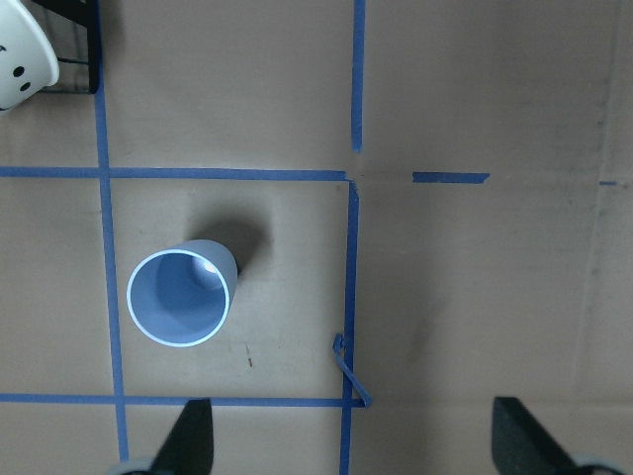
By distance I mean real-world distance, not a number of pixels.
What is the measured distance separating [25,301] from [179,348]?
0.162 metres

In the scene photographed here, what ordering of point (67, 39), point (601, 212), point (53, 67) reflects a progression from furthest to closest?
point (601, 212)
point (67, 39)
point (53, 67)

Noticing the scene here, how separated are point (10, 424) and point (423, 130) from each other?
0.528 m

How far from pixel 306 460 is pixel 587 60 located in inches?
19.25

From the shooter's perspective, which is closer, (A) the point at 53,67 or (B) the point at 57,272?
(A) the point at 53,67

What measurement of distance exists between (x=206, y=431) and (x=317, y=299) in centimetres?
32.7

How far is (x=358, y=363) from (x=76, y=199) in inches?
12.78

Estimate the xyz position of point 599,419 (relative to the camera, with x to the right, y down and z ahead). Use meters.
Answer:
(0.301, 0.196, 0.490)

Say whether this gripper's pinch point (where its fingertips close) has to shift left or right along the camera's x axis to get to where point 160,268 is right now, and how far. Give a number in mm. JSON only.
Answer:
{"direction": "left", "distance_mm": 151}

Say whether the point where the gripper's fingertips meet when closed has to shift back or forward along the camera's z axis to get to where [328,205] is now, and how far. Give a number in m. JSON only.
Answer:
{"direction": "forward", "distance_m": 0.284}

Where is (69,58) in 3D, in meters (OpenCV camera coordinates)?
(-0.227, -0.161, 0.412)

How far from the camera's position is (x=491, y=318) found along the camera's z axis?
0.467 metres

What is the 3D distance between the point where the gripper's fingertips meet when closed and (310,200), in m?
0.299

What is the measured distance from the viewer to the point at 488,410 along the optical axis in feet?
1.600

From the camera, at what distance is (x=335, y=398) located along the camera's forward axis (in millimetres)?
484

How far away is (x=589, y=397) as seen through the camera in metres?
0.485

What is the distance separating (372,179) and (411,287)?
116 mm

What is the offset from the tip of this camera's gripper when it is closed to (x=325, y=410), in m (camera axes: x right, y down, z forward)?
(-0.006, 0.126, 0.326)

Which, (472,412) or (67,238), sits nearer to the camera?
(67,238)

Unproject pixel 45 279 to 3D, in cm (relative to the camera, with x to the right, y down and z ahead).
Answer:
(-27.6, 4.3, 45.7)

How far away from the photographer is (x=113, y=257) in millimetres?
454

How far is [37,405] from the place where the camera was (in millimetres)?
484

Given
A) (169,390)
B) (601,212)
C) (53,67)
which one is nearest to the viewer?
(53,67)

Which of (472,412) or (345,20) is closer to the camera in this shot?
(345,20)

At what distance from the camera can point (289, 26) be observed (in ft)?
1.354

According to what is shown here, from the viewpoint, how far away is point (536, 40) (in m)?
0.416

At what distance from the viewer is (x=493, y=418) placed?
0.475 ft
